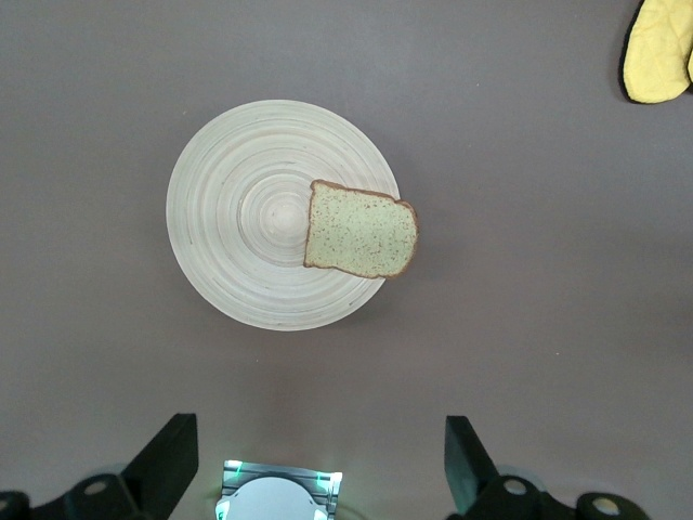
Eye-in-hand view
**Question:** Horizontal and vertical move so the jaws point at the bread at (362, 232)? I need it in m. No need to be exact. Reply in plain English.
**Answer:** 0.03 meters right and 0.07 meters up in the gripper's own frame.

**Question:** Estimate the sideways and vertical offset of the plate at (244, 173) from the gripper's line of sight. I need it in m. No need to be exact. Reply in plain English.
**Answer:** You'd go 0.13 meters left and 0.15 meters up.

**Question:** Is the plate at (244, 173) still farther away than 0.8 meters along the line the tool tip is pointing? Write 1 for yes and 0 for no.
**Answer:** 0

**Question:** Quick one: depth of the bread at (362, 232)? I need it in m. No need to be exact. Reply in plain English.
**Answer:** Depth: 0.53 meters.

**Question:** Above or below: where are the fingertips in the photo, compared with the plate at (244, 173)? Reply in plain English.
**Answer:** The fingertips appear below the plate at (244, 173) in the photo.

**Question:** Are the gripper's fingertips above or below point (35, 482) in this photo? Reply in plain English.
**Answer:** In the photo, the gripper's fingertips are above point (35, 482).

